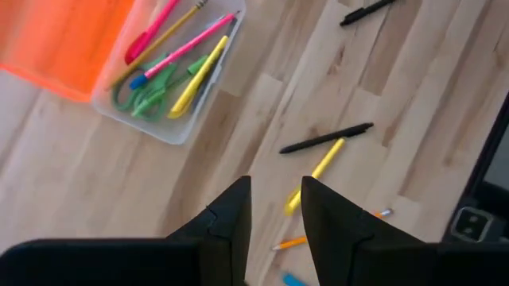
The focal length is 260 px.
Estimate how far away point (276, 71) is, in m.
0.378
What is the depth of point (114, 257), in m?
0.034
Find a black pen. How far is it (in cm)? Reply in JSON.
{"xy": [355, 130], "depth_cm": 38.1}
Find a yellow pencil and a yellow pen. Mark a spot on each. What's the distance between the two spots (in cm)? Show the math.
Yellow pencil: at (154, 46), depth ≈ 35.2 cm
Yellow pen: at (183, 103), depth ≈ 35.6 cm
Offset in the image plane ≈ 8.7 cm
Depth offset = 35.6 - 35.2 = 0.4 cm
Total distance = √(offset in the image plane² + depth offset²) = √(8.7² + 0.4²) = 8.7 cm
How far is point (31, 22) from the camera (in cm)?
33.7
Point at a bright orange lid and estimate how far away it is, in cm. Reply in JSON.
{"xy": [59, 32], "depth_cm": 34.5}
